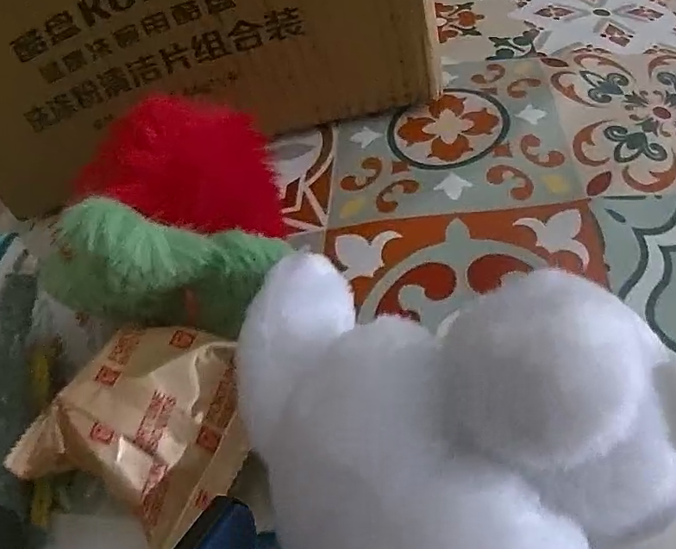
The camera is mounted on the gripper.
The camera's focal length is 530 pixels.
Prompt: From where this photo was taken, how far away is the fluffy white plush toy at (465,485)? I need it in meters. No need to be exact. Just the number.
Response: 0.08

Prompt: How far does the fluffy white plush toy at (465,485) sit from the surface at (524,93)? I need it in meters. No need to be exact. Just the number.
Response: 0.19

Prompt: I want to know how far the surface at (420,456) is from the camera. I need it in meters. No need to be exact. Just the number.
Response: 0.08

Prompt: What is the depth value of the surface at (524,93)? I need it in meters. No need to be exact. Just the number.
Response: 0.21

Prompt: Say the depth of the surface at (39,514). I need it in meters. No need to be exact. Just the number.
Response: 0.15

